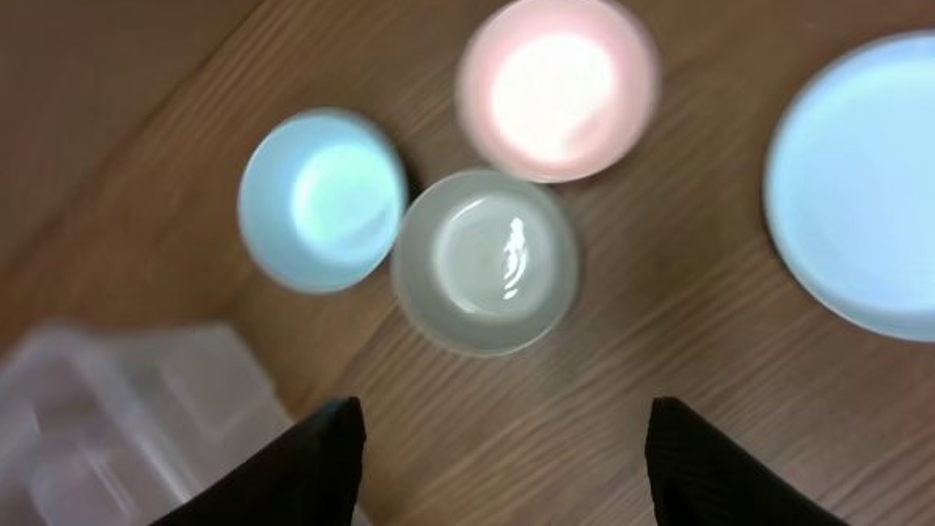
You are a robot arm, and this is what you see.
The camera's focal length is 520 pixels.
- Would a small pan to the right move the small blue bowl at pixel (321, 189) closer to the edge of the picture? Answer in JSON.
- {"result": "yes"}
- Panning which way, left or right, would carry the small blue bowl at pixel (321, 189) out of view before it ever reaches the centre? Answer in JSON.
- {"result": "right"}
